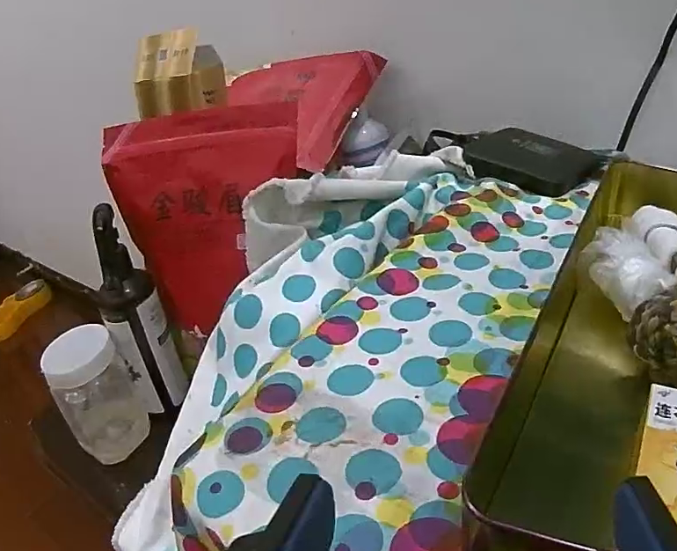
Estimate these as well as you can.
If you measured straight from the polka-dot cloth at (375, 397) to the surface at (644, 503) with a ruler, what would you get, in mm? Just the number.
183
What is the true 3D distance from the white tuft at (621, 256) to the dark bottle at (128, 302), in mm? Just the number.
372
Could you estimate how far the polka-dot cloth at (375, 397) is from the camera, in mm? Just the number.
261
The white tuft at (621, 256) — depth, in mm? Just the number.
267
Give an estimate of the distance between the surface at (257, 181) and the surface at (511, 43). Give it in mm. Just the number.
302
whether the surface at (222, 240) is farther from the viewer than the surface at (511, 43)
Reply YES or NO.
NO
